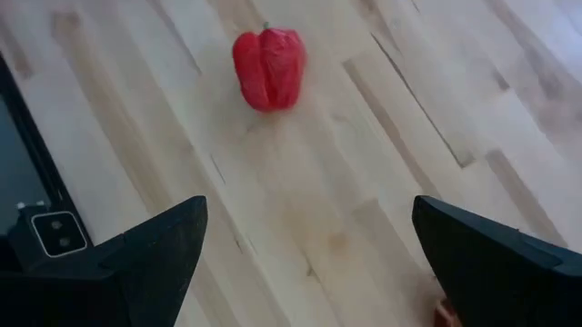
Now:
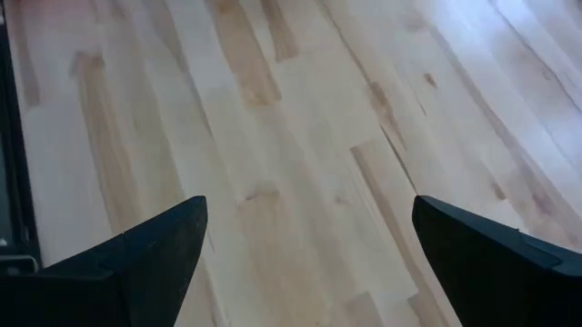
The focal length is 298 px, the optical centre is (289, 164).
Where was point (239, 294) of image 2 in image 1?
[256, 218]
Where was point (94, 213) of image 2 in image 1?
[112, 168]
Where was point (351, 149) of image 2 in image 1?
[344, 63]
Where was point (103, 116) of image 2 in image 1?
[95, 76]
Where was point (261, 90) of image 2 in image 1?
[242, 18]
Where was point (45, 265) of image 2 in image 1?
[83, 218]
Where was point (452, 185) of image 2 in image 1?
[452, 83]
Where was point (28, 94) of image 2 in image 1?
[20, 67]
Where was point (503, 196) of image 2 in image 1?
[507, 86]
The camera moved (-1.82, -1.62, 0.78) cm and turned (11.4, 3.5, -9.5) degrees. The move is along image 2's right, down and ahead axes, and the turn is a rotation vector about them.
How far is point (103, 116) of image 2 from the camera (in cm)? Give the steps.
Same point in image 1: (95, 76)
Lens distortion: small
With the camera's turn undone = (95, 76) rotated by (-11.4, -3.5, 9.5) degrees = (91, 104)
Disparity in x = 91 - 103 = -12 px
Pixels from centre = 91 - 289 = -198 px
Depth = (focal length * move right - pixels from centre * move ahead) / disparity = (298 * (-1.82) - (-198) * 0.78) / (-12) = (-542.36 - (-154.44)) / (-12) = -387.92 / (-12) = 32.3 cm
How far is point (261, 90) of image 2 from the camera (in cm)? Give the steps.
Same point in image 1: (242, 18)
Lens distortion: small
With the camera's turn undone = (242, 18) rotated by (-11.4, -3.5, 9.5) degrees = (246, 78)
Disparity in x = 246 - 261 = -15 px
Pixels from centre = 246 - 289 = -43 px
Depth = (focal length * move right - pixels from centre * move ahead) / disparity = (298 * (-1.82) - (-43) * 0.78) / (-15) = (-542.36 - (-33.54)) / (-15) = -508.82 / (-15) = 33.9 cm
